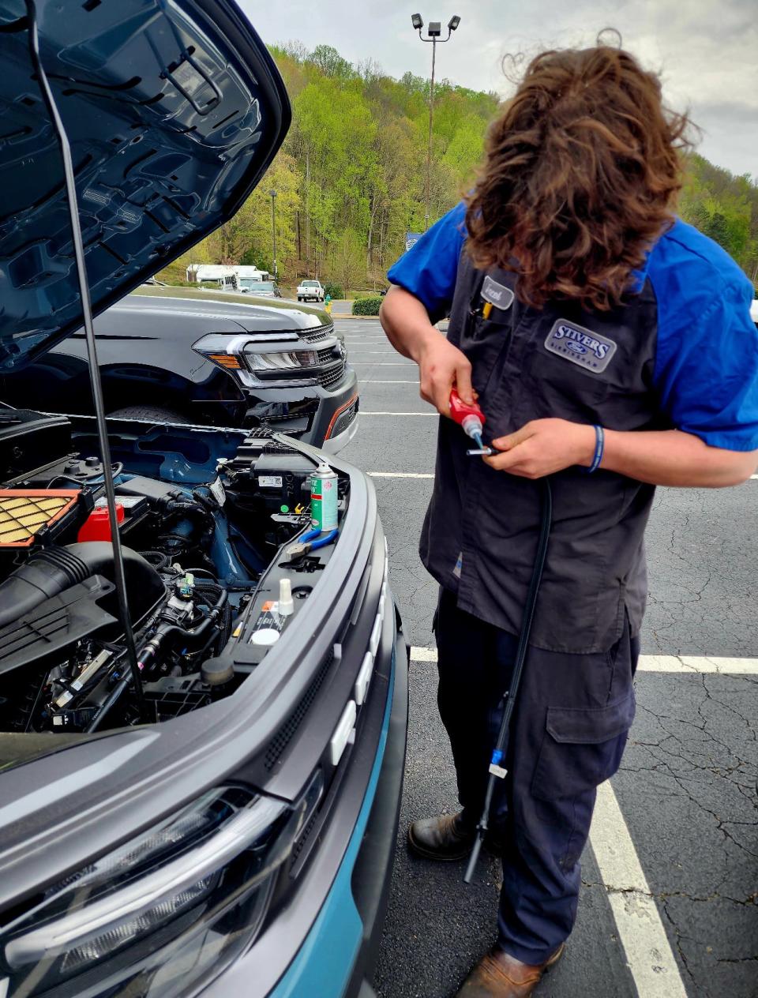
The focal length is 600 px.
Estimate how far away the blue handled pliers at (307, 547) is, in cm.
166.9
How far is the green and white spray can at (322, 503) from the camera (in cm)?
177.1
